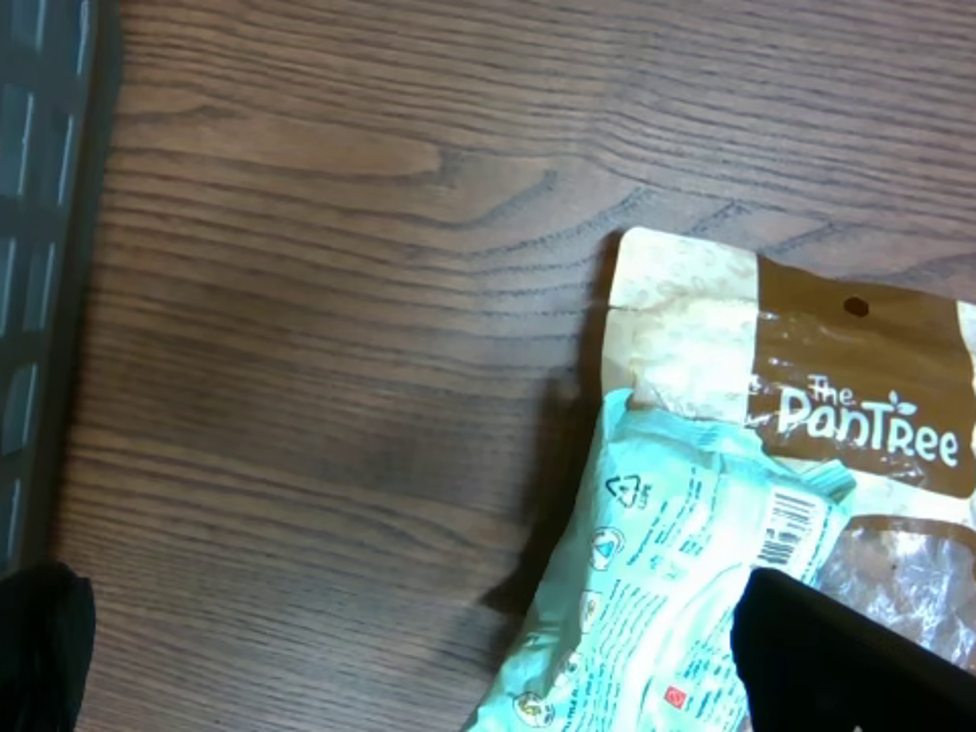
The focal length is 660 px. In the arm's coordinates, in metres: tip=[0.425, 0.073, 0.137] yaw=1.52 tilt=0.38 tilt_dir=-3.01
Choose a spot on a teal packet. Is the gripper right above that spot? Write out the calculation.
Teal packet: at (696, 511)
Going straight down, the gripper lands at: (423, 428)
Error right in the picture ~ 0.077 m
Error up in the picture ~ -0.012 m
Picture right, in the arm's axes = (cos(yaw), sin(yaw)) = (cos(1.52), sin(1.52)) = (0.051, 0.999)
Picture up, in the arm's axes = (-sin(yaw), cos(yaw)) = (-0.999, 0.051)
Move = error right * picture right + error up * picture up = 0.077 * (0.051, 0.999) + (-0.012) * (-0.999, 0.051) = (0.016, 0.076) m
Goal = tip + move = (0.425, 0.073) + (0.016, 0.076) = (0.441, 0.149) m
Length of the move = sqrt(0.016**2 + 0.076**2) = 0.078 m
Lined up (within 0.02 m)? 0.078 >= 0.02, so no
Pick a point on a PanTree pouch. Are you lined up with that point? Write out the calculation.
PanTree pouch: at (877, 377)
Going straight down, the gripper lands at: (423, 428)
Error right in the picture ~ 0.137 m
Error up in the picture ~ 0.024 m
Picture right, in the arm's axes = (cos(yaw), sin(yaw)) = (cos(1.52), sin(1.52)) = (0.051, 0.999)
Picture up, in the arm's axes = (-sin(yaw), cos(yaw)) = (-0.999, 0.051)
Move = error right * picture right + error up * picture up = 0.137 * (0.051, 0.999) + 0.024 * (-0.999, 0.051) = (-0.017, 0.138) m
Goal = tip + move = (0.425, 0.073) + (-0.017, 0.138) = (0.408, 0.211) m
Length of the move = sqrt((-0.017)**2 + 0.138**2) = 0.139 m
Lined up (within 0.02 m)? 0.139 >= 0.02, so no
